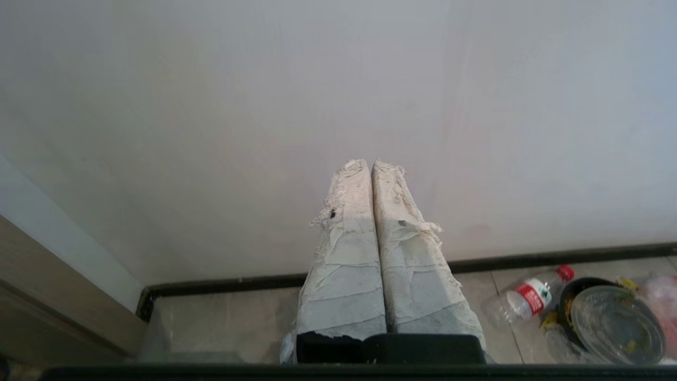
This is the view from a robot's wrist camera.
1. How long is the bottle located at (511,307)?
8.5 in.
